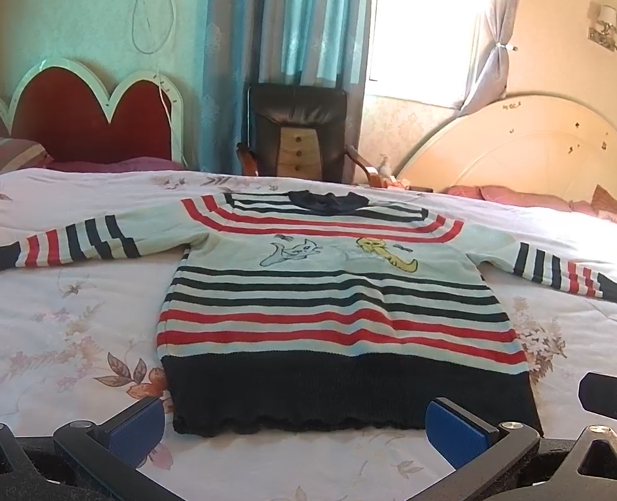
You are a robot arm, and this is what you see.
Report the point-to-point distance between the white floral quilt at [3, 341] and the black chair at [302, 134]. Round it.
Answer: 1.52 metres
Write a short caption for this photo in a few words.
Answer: Sweater laid out on a bed
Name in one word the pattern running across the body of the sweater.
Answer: Stripes
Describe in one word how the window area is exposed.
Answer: Overexposed
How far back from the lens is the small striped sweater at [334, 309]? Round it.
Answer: 0.45 metres
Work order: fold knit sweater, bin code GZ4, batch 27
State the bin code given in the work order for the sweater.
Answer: GZ4
